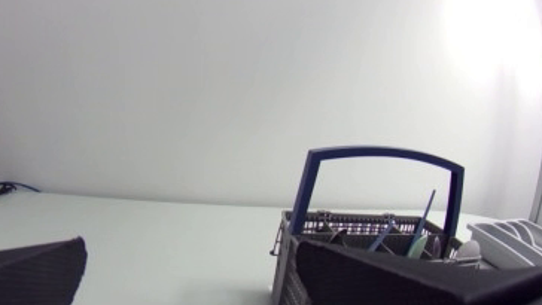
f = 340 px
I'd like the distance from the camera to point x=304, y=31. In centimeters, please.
I'd estimate 79.4 cm.
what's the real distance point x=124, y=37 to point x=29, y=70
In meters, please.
I'd say 0.252 m.
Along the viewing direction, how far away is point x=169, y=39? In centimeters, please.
Approximately 71.5 cm.
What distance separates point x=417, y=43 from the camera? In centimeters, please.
The camera is 88.5 cm from point x=417, y=43.
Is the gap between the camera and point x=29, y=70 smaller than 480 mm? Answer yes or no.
no
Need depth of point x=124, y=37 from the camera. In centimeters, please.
Its depth is about 68.8 cm.
